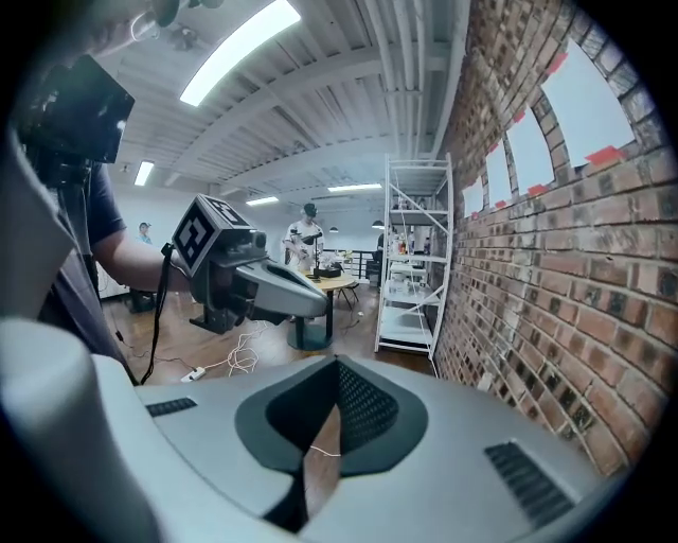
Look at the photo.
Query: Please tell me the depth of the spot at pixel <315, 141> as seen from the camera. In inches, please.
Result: 95.4 in
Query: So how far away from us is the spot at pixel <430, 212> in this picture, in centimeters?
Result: 126.1 cm
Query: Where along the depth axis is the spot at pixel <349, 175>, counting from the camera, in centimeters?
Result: 337.1 cm
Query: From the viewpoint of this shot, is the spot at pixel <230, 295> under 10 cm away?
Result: no
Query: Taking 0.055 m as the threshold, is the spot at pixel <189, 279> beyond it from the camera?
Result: yes
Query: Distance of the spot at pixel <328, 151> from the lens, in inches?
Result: 101.4 in
